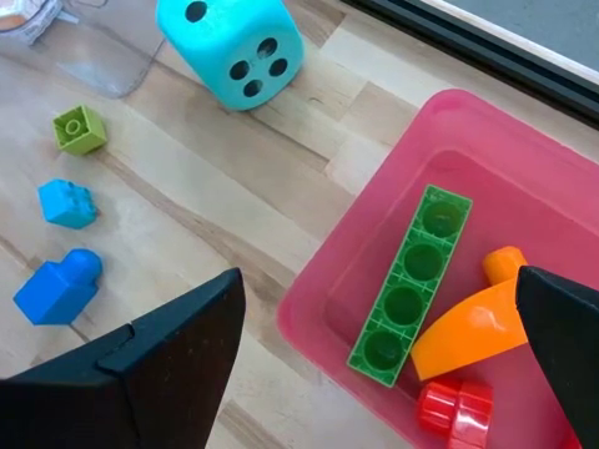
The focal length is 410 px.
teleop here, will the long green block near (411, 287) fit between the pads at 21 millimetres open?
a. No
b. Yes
a
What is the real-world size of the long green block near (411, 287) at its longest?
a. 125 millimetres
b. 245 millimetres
a
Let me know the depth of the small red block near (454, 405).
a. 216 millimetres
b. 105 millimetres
a
